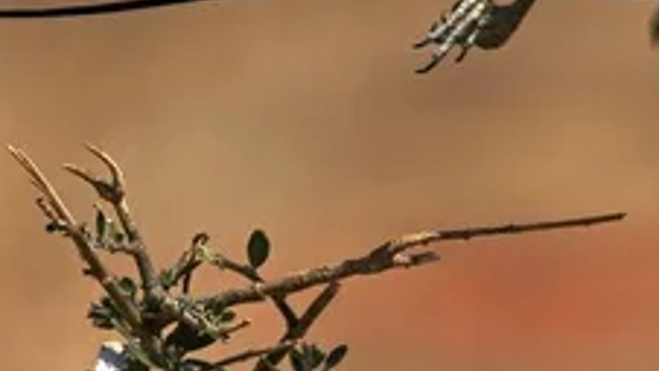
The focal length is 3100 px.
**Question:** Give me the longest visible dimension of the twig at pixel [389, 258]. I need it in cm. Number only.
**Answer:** 11.0

